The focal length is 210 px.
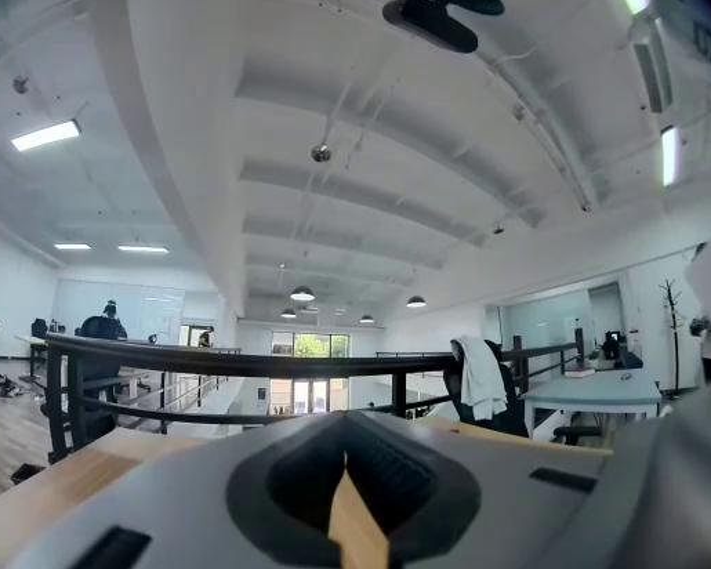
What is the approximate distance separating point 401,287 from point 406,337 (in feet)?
5.096

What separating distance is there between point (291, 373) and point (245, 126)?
3079mm

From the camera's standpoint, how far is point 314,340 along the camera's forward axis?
5849mm

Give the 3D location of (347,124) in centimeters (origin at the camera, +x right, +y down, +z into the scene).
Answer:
(-7.4, -199.3, 229.9)

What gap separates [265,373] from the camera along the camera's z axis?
690 millimetres

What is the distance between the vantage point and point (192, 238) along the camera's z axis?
1934 mm

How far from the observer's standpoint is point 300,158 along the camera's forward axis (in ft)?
9.367

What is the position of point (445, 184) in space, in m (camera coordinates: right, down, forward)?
(1.523, -1.713, 3.297)

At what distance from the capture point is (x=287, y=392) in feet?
16.974

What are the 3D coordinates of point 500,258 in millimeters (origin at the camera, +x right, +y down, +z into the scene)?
(3564, -688, 4646)

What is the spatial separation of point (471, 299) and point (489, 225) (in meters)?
1.855

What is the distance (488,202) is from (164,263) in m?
7.634

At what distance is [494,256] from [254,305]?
21.950ft

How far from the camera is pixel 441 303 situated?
18.423 ft

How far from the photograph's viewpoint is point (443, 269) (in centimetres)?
582.8

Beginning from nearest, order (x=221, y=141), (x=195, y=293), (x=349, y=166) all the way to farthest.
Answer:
(x=221, y=141), (x=349, y=166), (x=195, y=293)

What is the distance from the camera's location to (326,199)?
3711 millimetres

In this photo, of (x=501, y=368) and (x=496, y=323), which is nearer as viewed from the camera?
(x=501, y=368)

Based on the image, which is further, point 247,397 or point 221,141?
point 247,397

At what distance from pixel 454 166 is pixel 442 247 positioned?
283.3 centimetres

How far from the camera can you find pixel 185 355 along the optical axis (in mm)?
579

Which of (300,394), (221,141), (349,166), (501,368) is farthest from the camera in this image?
(300,394)
